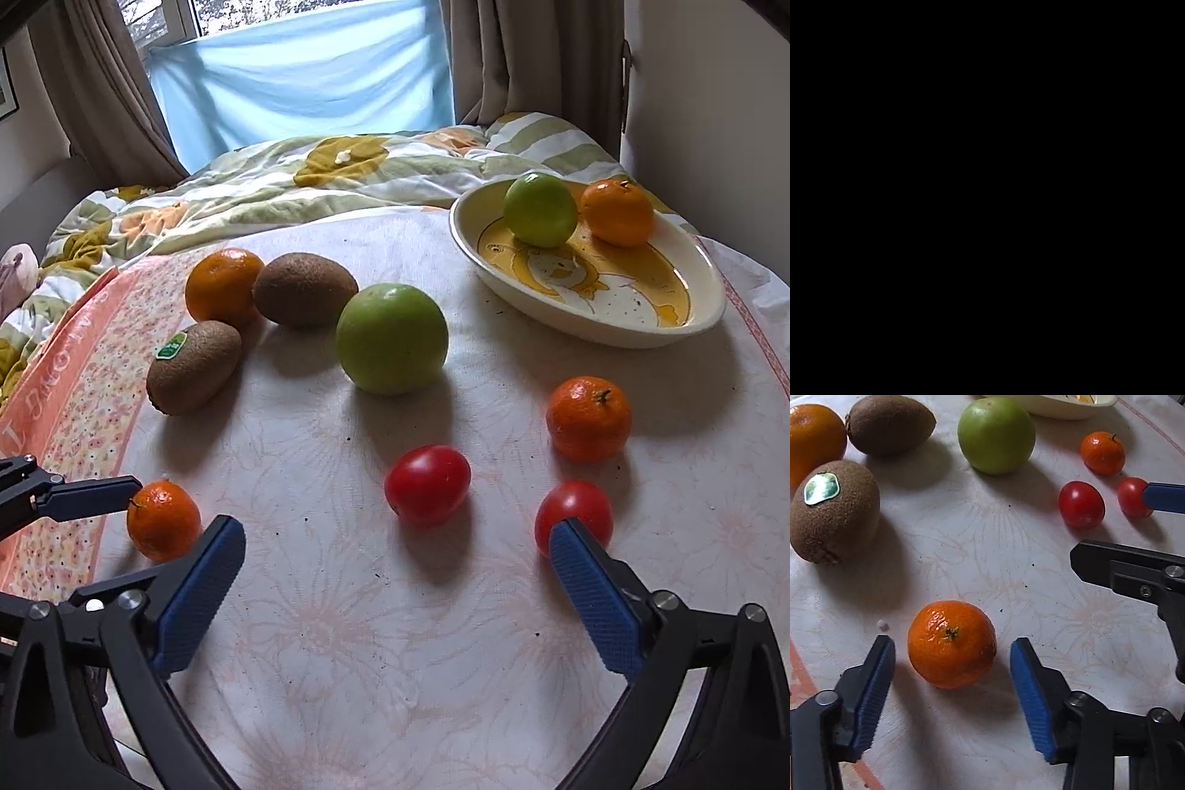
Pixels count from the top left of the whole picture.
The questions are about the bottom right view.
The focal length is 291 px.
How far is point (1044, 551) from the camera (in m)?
0.162
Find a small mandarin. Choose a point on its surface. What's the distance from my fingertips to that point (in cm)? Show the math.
Where the fingertips would meet: pixel (953, 645), depth ≈ 13.1 cm
Small mandarin: pixel (951, 643), depth ≈ 10.2 cm
Ahead = object depth − fingertip depth = 10.2 − 13.1 = -2.9 cm
Right of the fingertips ≈ 0.0 cm
Down from the fingertips ≈ -0.8 cm
Distance = √(ahead² + right² + down²) = √((-2.9)² + 0.0² + (-0.8)²) = 3.0 cm
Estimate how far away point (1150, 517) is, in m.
0.193
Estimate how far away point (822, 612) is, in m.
0.131
